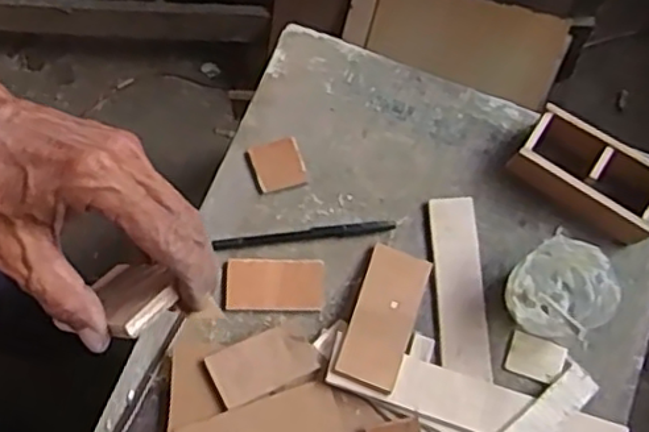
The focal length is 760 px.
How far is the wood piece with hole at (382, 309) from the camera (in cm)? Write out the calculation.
Endpoints: (405, 253), (361, 382)
True size ≈ 9.9 cm
Size in pixels = √((405 - 361)² + (382 - 253)²) = 136 px
Distance = focal length × true size / size in pixels = 760 × 9.9 / 136 = 55.3 cm
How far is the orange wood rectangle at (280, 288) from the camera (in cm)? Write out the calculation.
Endpoints: (224, 284), (324, 286)
True size ≈ 7.5 cm
Size in pixels = √((324 - 224)² + (286 - 284)²) = 100 px
Distance = focal length × true size / size in pixels = 760 × 7.5 / 100 = 57.0 cm
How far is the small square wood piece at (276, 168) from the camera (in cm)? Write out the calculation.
Endpoints: (253, 172), (302, 158)
True size ≈ 4.0 cm
Size in pixels = √((302 - 253)² + (172 - 158)²) = 51 px
Distance = focal length × true size / size in pixels = 760 × 4.0 / 51 = 59.6 cm
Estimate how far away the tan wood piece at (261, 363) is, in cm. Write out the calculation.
Endpoints: (214, 386), (312, 344)
True size ≈ 7.4 cm
Size in pixels = √((312 - 214)² + (386 - 344)²) = 107 px
Distance = focal length × true size / size in pixels = 760 × 7.4 / 107 = 52.6 cm
